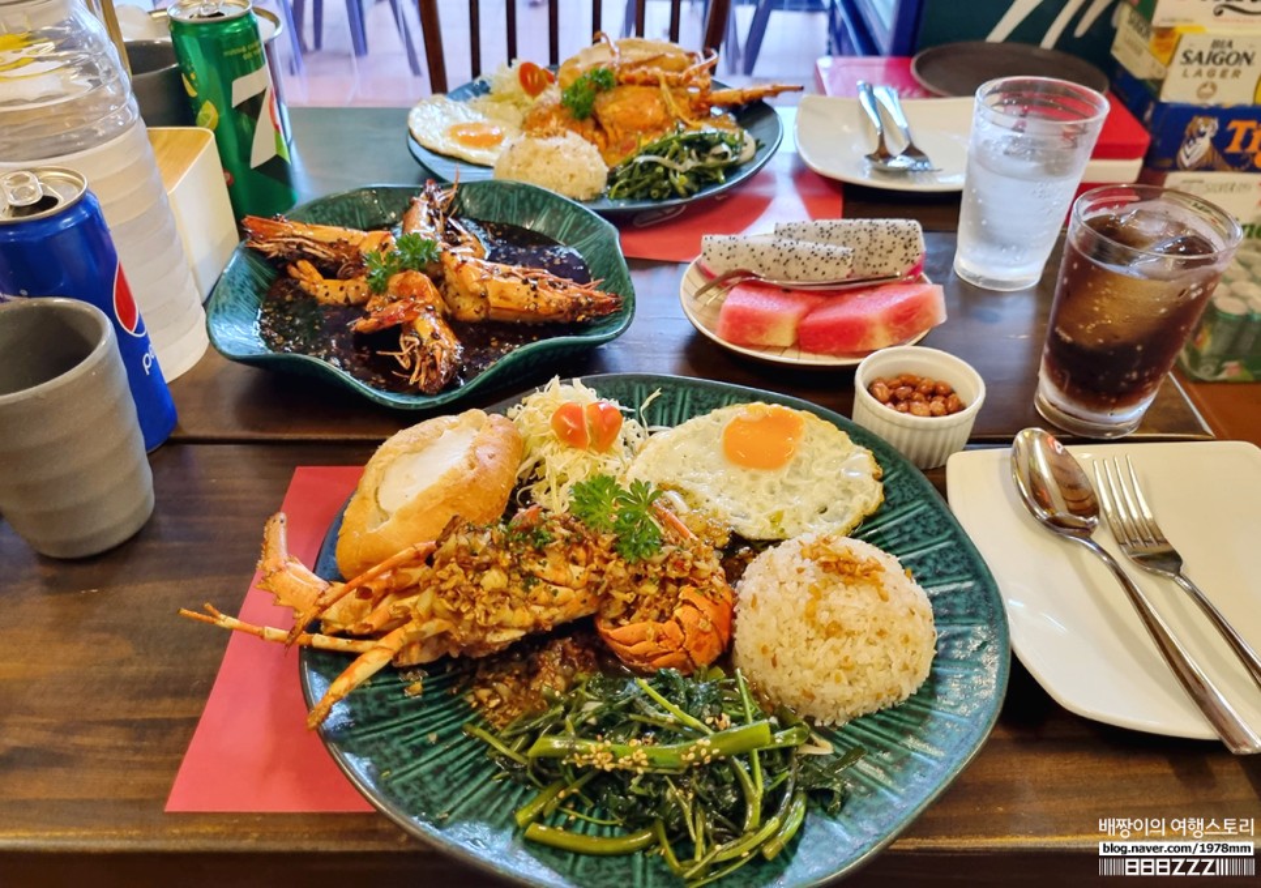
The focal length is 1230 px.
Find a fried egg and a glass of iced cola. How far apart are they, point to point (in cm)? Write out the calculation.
Fried egg: at (764, 470), depth ≈ 59.4 cm
Glass of iced cola: at (1127, 303), depth ≈ 59.6 cm
Difference across the image ≈ 19.4 cm
Depth difference = 59.6 − 59.4 = 0.2 cm
Straight-line distance = √(difference across the image² + depth difference²) = √(19.4² + 0.2²) = 19.4 cm
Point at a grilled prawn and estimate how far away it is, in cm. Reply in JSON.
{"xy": [498, 597], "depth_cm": 51.2}
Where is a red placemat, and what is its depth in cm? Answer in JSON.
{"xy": [268, 694], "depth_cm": 51.4}
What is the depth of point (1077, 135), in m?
0.709
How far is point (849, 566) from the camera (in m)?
0.515
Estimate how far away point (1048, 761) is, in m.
0.487
